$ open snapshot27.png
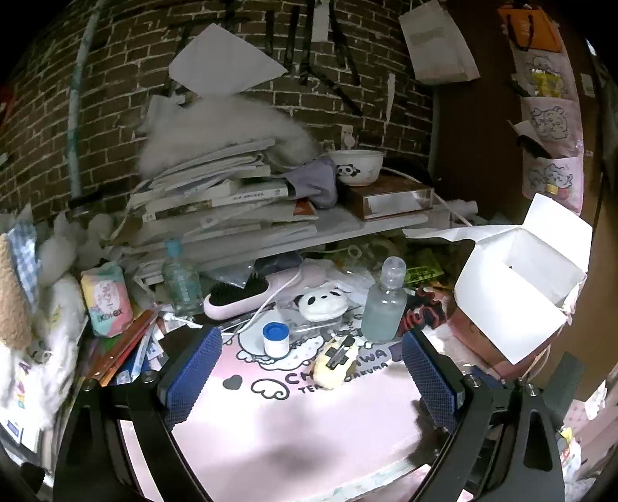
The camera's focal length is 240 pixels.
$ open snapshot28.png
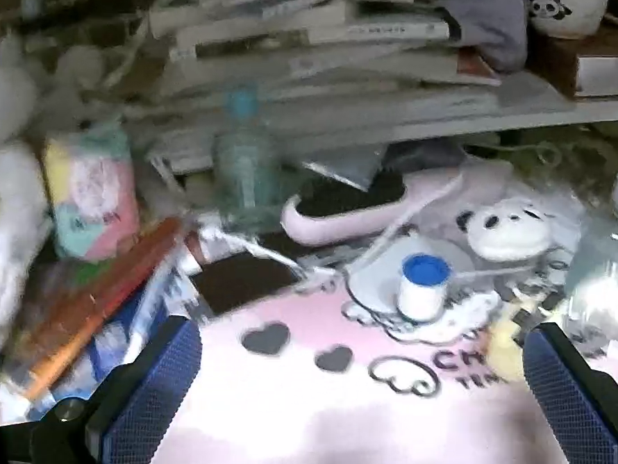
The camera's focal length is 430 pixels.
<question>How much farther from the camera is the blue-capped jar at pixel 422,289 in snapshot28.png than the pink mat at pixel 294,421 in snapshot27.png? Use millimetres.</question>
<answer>54 mm</answer>
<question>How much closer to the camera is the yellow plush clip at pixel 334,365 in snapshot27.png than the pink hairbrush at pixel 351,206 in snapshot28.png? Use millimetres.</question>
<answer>88 mm</answer>
